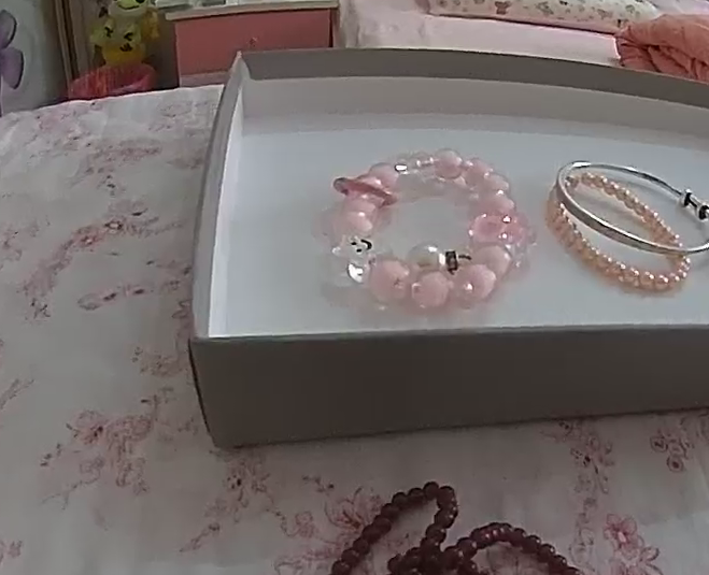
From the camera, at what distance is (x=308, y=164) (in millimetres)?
267

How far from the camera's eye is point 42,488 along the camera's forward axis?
0.472 feet

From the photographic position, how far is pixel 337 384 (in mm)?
143

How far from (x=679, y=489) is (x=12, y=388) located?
0.601ft

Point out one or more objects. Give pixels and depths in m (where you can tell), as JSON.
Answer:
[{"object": "grey tray", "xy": [598, 385], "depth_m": 0.151}, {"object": "silver bangle", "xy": [630, 211]}]

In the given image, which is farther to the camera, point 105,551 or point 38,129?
point 38,129

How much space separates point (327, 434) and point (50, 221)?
159 mm

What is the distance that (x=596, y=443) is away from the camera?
156mm

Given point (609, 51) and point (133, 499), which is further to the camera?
point (609, 51)

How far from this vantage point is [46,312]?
0.649 ft

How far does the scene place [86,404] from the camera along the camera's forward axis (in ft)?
0.546

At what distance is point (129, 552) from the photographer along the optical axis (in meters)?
0.131

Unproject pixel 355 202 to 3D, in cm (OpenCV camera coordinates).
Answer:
(0.0, -2.9, 22.4)

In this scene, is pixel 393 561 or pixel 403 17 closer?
pixel 393 561

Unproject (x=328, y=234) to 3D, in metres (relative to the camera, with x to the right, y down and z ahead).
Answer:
(-0.009, -0.018, 0.223)

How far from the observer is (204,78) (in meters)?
1.805

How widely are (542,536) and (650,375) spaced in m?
0.049

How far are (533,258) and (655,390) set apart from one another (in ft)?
0.245
